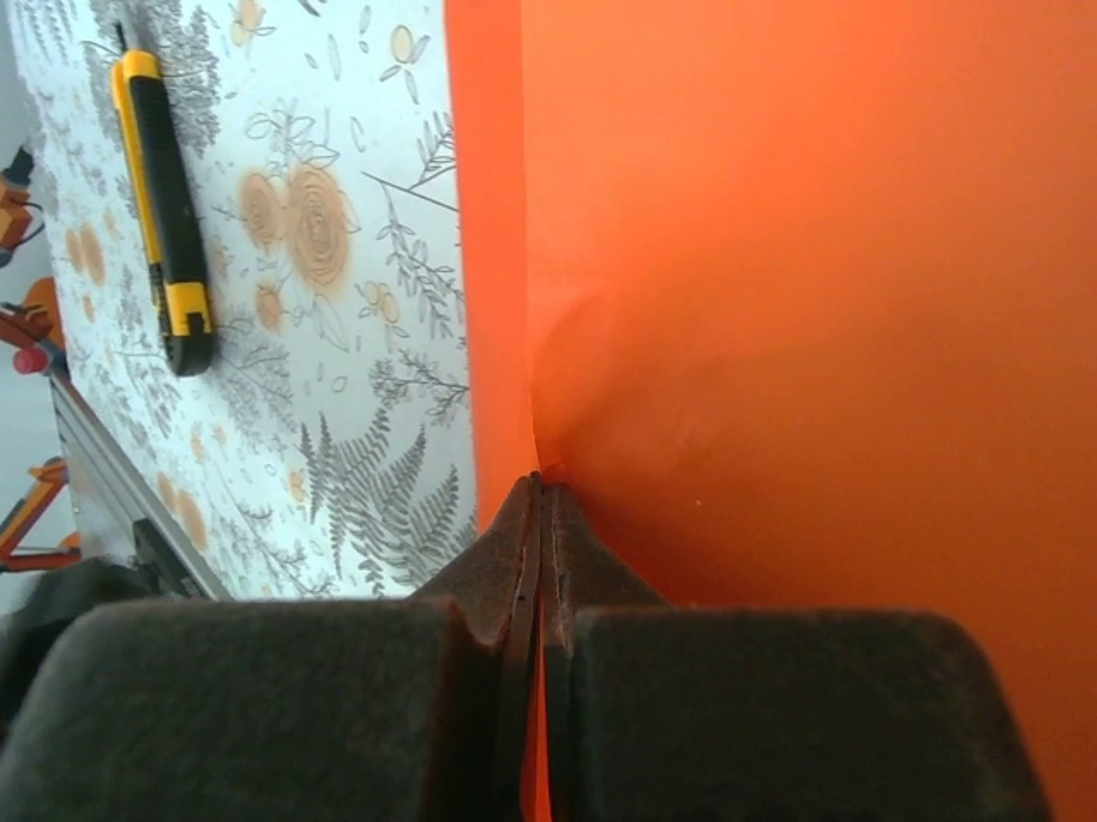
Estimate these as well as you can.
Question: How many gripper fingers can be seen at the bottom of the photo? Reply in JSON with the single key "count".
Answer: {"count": 2}

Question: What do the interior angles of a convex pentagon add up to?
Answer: 540 degrees

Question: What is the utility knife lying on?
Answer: The utility knife is lying on a white surface printed with plants and flowers.

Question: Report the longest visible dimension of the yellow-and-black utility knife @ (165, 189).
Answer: around 14.5 cm

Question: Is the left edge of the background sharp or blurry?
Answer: Somewhat blurry

